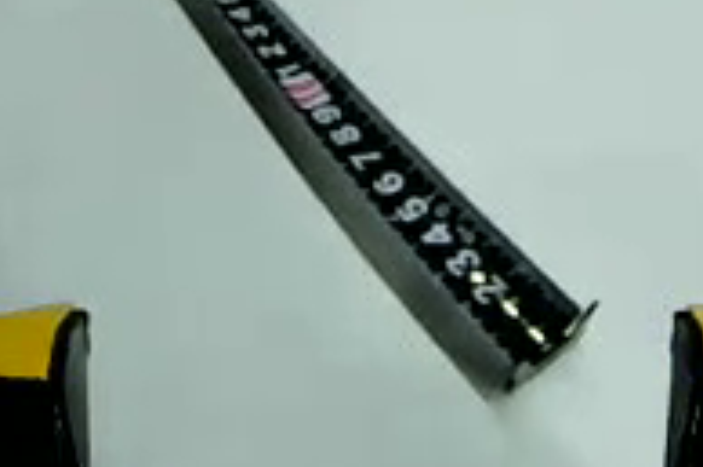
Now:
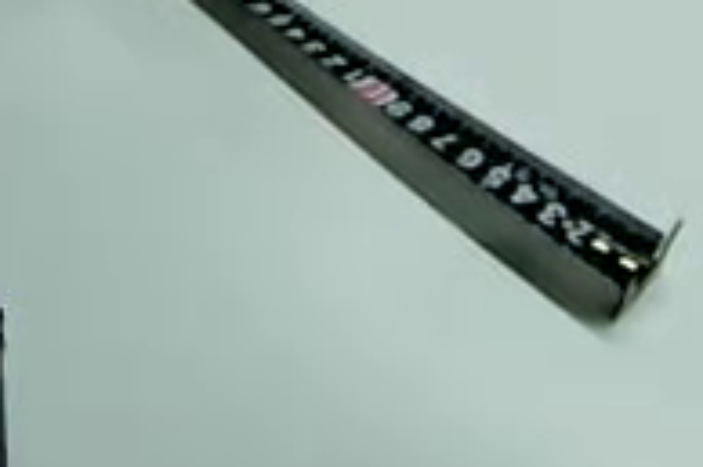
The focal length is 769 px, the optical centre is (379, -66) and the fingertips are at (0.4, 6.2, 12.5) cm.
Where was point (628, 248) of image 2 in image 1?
[538, 317]
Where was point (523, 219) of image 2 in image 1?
[428, 264]
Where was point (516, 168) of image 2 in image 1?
[436, 202]
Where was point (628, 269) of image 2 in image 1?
[533, 341]
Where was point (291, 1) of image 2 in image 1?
out of view
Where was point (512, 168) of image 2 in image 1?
[432, 201]
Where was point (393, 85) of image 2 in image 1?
[327, 84]
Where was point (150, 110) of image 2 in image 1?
[87, 80]
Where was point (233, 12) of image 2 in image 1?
out of view
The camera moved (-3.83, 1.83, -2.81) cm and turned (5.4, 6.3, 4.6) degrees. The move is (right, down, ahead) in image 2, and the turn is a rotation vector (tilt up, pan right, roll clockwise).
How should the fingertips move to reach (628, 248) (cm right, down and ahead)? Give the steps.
Match in image 1: (538, 317)
Lens distortion: large, but it has little effect on this depth
Corrected for the turn = (538, 317) rotated by (-5.4, -6.3, -4.6) degrees = (491, 392)
Shift in y = 392 − 248 = 144 px
Pixels from centre = 392 − (-66) = 458 px
Depth = (focal length × move down − pixels from centre × move ahead) / shift = (769 × 1.83 − 458 × (-2.81)) / 144 = (1407.27 − (-1286.98)) / 144 = 2694.25 / 144 = 18.7 cm
Right of the camera ≈ 6.7 cm
Down from the camera ≈ 8.5 cm
From the fingertips = (right, down, depth) − fingertips = (6.7, 8.5, 18.7) − (0.4, 6.2, 12.5) = (6.3, 2.3, 6.2) cm
Between the fingers? no
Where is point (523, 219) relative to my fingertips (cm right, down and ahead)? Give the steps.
Match in image 1: (428, 264)
Lens distortion: large, but it has little effect on this depth
Corrected for the turn = (428, 264) rotated by (-5.4, -6.3, -4.6) degrees = (374, 351)
Shift in x = 374 − 523 = -149 px
Pixels from centre = 374 − 379 = -5 px
Depth = (focal length × move right − pixels from centre × move ahead) / shift = (769 × (-3.83) − (-5) × (-2.81)) / (-149) = (-2945.27 − 14.05) / (-149) = -2959.32 / (-149) = 19.9 cm
Right of the camera ≈ 4.0 cm
Down from the camera ≈ 7.9 cm
From the fingertips = (right, down, depth) − fingertips = (4.0, 7.9, 19.9) − (0.4, 6.2, 12.5) = (3.6, 1.7, 7.4) cm
Between the fingers? no
